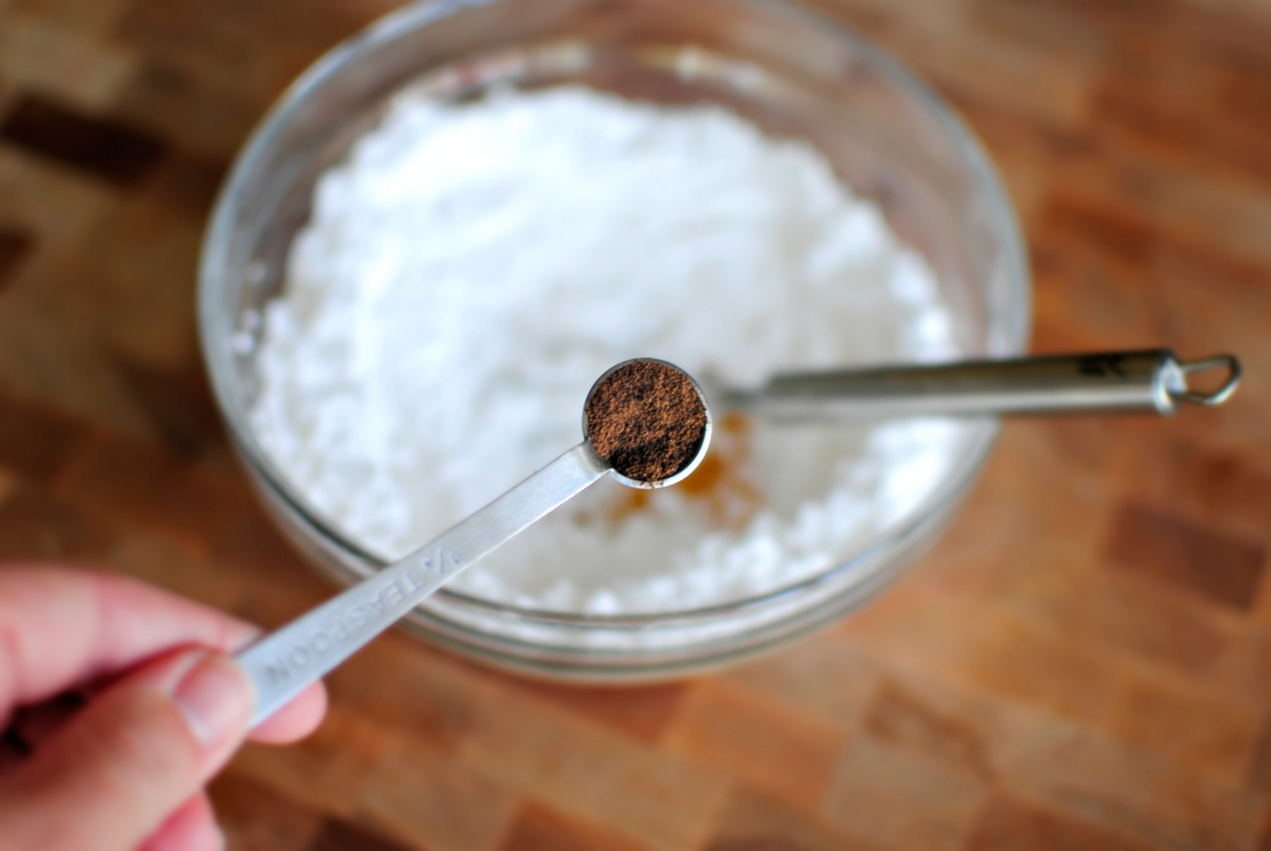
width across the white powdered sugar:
14 cm.
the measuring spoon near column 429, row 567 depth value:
20 cm.
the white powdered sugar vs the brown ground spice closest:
The brown ground spice.
